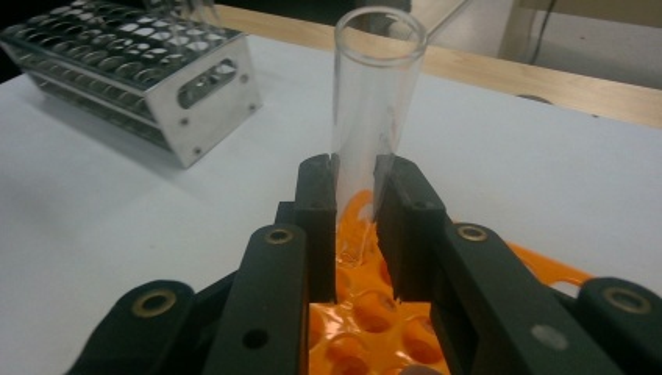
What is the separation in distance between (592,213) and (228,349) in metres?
0.26

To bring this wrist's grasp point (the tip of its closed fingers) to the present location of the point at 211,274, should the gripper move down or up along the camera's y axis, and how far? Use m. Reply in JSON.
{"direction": "down", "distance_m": 0.049}

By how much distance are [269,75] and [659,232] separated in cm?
35.1

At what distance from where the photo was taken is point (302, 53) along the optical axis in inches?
15.84

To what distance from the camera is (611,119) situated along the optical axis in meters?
0.28

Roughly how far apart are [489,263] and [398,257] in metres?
0.02

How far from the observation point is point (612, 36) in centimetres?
172.1

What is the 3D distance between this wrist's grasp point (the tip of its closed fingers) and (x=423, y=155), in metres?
0.17

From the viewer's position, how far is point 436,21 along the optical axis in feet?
6.65

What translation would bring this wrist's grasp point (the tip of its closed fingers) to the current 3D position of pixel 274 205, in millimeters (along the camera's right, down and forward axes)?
(-50, 7, 137)

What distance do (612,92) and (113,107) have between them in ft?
1.53

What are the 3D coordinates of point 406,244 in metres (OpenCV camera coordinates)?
(0.018, 0.013, 0.079)

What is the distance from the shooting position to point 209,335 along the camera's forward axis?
6.3 cm

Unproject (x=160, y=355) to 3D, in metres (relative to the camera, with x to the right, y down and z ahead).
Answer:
(-0.025, 0.024, 0.049)

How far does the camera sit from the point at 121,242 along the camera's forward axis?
23.7cm

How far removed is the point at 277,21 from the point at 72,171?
14.45 inches

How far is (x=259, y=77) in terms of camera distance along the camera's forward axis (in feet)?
1.23

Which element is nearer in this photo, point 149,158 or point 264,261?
point 264,261

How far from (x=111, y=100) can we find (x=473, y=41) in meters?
1.96

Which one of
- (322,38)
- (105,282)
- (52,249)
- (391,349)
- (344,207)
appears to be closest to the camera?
(344,207)

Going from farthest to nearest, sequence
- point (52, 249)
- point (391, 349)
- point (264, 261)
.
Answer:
point (52, 249), point (391, 349), point (264, 261)

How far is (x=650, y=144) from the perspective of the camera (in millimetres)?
258

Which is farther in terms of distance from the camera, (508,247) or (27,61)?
(27,61)

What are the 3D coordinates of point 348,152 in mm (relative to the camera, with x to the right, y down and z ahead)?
(4, -8, 77)

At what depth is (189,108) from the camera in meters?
0.26

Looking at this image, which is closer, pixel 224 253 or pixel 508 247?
pixel 508 247

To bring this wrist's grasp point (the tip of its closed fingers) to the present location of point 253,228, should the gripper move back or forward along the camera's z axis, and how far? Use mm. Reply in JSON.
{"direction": "forward", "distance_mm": 124}
